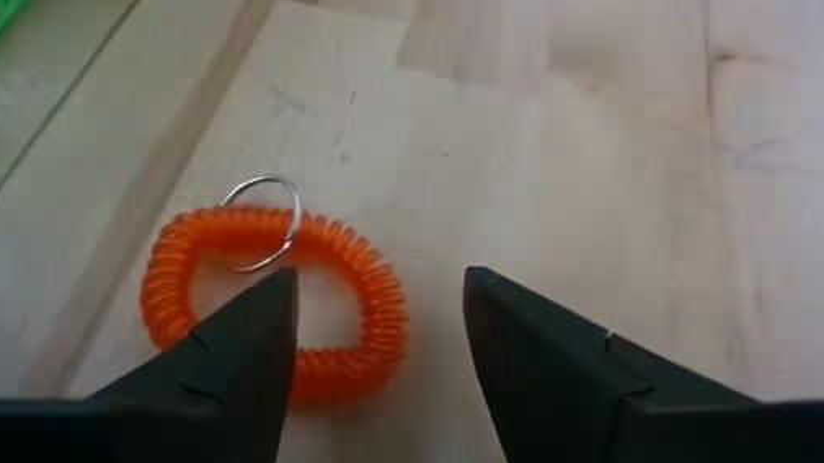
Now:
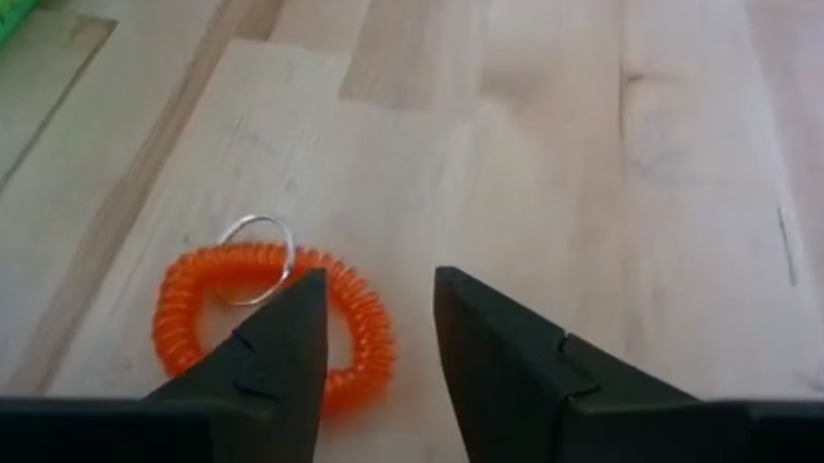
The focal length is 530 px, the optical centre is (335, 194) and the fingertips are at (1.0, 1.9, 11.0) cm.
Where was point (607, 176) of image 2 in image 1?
[695, 162]
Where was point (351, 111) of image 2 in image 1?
[407, 81]
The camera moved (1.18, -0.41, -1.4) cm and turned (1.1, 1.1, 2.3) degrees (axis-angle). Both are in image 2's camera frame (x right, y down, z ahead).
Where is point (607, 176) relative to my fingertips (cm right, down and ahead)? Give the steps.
In image 1: (695, 162)
Lens distortion: small
Without the rotation = (695, 162) rotated by (-1.1, -1.1, -2.3) degrees = (679, 159)
Disparity in x = 679 - 607 = 72 px
Pixels from centre = 679 - 335 = 344 px
Depth = (focal length * move right - pixels from centre * move ahead) / disparity = (530 * 1.18 - 344 * (-1.4)) / 72 = (625.4 - (-481.6)) / 72 = 1107 / 72 = 15.4 cm
Right of the camera = (x - centre x) * depth / focal length = (607 - 335) * 15.4 / 530 = 7.9 cm
Down from the camera = (y - centre y) * depth / focal length = (176 - 194) * 15.4 / 530 = -0.5 cm
From the fingertips = (right, down, depth) - fingertips = (7.9, -0.5, 15.4) - (1.0, 1.9, 11.0) = (6.9, -2.4, 4.4) cm
Is that point where the fingertips would close? no
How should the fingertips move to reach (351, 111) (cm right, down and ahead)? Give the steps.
In image 1: (407, 81)
Lens distortion: small
Without the rotation = (407, 81) rotated by (-1.1, -1.1, -2.3) degrees = (392, 89)
Disparity in x = 392 - 351 = 41 px
Pixels from centre = 392 - 335 = 57 px
Depth = (focal length * move right - pixels from centre * move ahead) / disparity = (530 * 1.18 - 57 * (-1.4)) / 41 = (625.4 - (-79.8)) / 41 = 705.2 / 41 = 17.2 cm
Right of the camera = (x - centre x) * depth / focal length = (351 - 335) * 17.2 / 530 = 0.5 cm
Down from the camera = (y - centre y) * depth / focal length = (111 - 194) * 17.2 / 530 = -2.7 cm
From the fingertips = (right, down, depth) - fingertips = (0.5, -2.7, 17.2) - (1.0, 1.9, 11.0) = (-0.5, -4.6, 6.2) cm
Is that point where the fingertips would close? no
